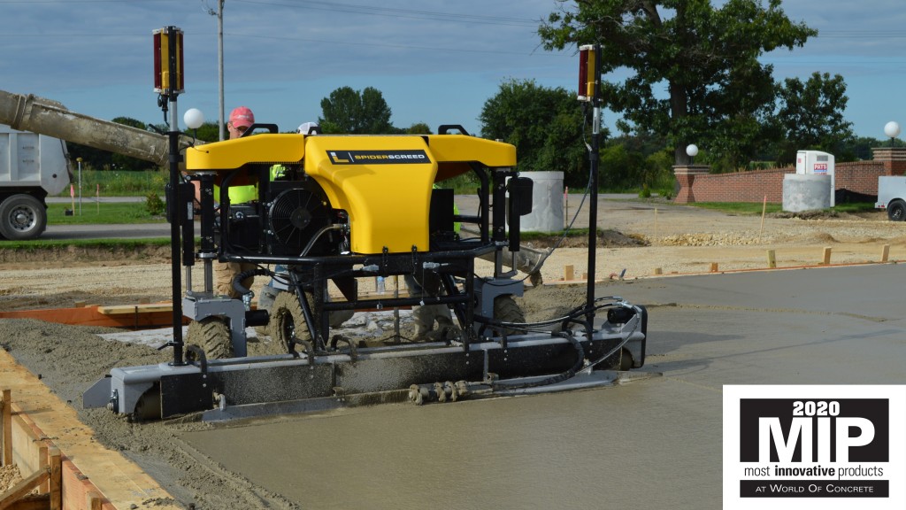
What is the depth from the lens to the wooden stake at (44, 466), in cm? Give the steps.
Edge pixels: (43, 445), (43, 493)
Real span across the view ≈ 24.5 cm
Span in pixels = 493 - 445 = 48 px
Focal length ≈ 990 px
Distance = focal length × real span / span in pixels = 990 × 24.5 / 48 = 505.3 cm
